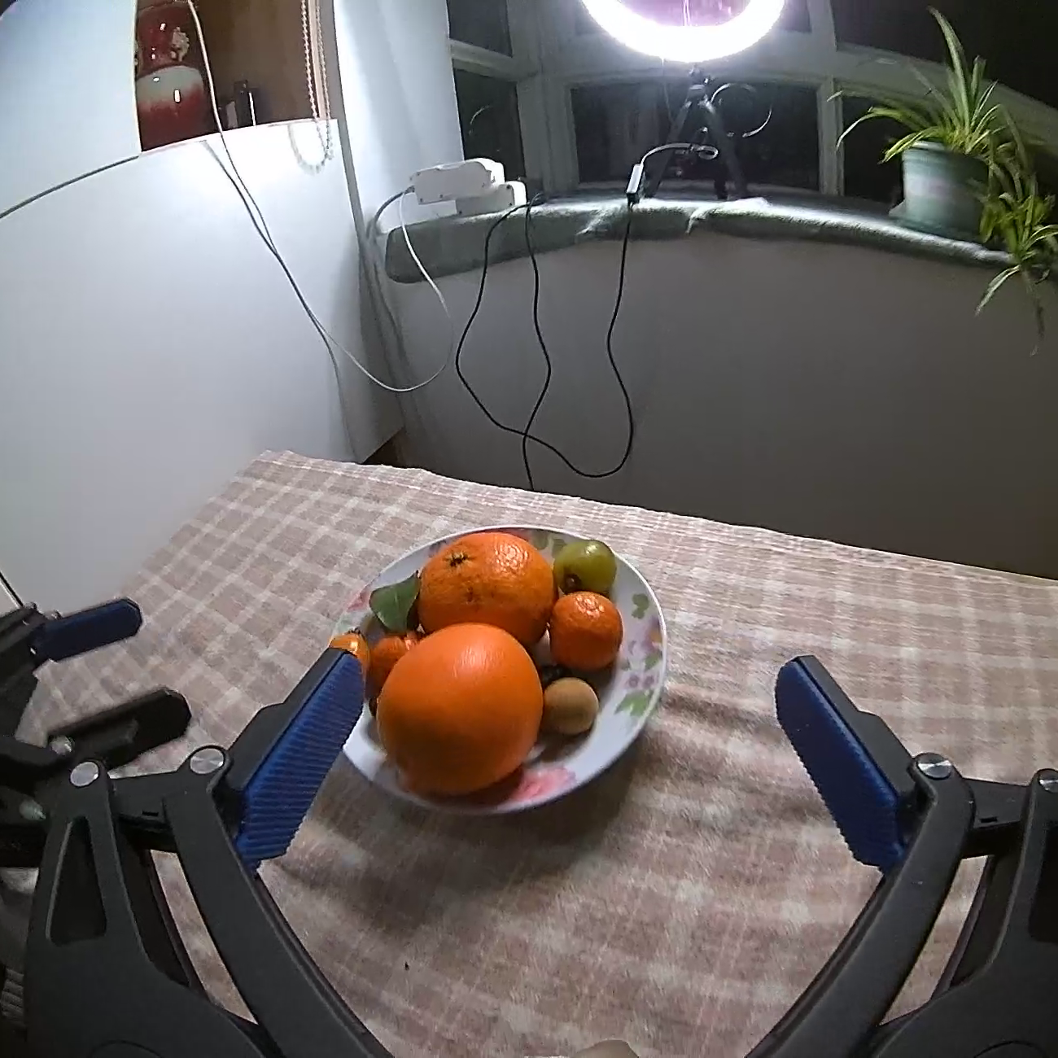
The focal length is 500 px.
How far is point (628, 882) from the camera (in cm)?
16.7
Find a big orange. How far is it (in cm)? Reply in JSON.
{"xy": [461, 703], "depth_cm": 16.9}
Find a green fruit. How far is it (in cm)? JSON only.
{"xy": [588, 563], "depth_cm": 25.5}
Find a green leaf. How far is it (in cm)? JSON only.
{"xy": [393, 601], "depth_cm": 24.9}
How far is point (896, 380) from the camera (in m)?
0.466
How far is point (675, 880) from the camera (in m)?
0.165
